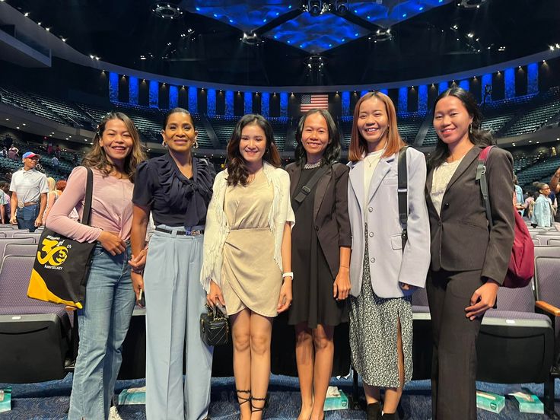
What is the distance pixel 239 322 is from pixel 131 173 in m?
1.00

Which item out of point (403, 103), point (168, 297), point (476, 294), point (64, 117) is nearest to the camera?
point (476, 294)

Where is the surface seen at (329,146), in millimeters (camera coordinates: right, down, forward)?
(274, -349, 2205)

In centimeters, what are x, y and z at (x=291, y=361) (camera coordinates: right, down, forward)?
(8, 103, 273)

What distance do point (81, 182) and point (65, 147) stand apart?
26886mm

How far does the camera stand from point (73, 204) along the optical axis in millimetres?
2018

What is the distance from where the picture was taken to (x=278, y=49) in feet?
78.3

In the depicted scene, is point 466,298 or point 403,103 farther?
point 403,103

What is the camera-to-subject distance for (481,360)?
2432 millimetres

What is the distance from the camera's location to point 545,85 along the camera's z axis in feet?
78.2

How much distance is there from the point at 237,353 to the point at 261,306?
308 millimetres

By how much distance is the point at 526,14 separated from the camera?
17828 millimetres

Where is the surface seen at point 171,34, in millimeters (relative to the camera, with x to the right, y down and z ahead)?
(-5419, -8765, 20062)

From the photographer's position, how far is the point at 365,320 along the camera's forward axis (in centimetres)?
207

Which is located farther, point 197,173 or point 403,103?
point 403,103

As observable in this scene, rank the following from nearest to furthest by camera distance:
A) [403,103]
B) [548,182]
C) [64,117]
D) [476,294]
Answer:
[476,294] < [548,182] < [64,117] < [403,103]

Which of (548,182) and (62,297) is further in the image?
(548,182)

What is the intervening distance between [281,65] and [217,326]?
86.2 ft

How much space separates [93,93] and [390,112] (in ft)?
91.4

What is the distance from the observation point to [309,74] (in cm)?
2780

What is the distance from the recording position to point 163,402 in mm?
2086

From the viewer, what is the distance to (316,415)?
2.21 m

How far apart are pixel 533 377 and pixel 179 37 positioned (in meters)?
21.8
